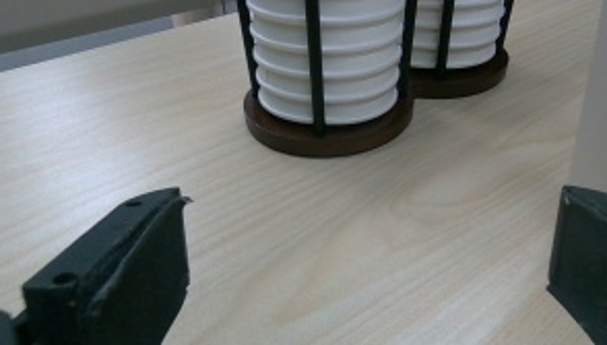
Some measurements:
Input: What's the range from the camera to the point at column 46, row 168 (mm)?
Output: 264 millimeters
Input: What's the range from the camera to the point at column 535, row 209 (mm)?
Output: 205 millimeters
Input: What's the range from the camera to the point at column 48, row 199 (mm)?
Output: 241 millimeters
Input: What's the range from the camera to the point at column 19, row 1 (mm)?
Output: 1340 millimeters
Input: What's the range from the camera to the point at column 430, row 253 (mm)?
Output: 189 millimeters
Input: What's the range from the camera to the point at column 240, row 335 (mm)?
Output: 166 millimeters
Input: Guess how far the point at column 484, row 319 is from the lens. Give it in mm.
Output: 161 millimeters
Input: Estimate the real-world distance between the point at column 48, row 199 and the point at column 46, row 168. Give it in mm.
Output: 31 millimeters
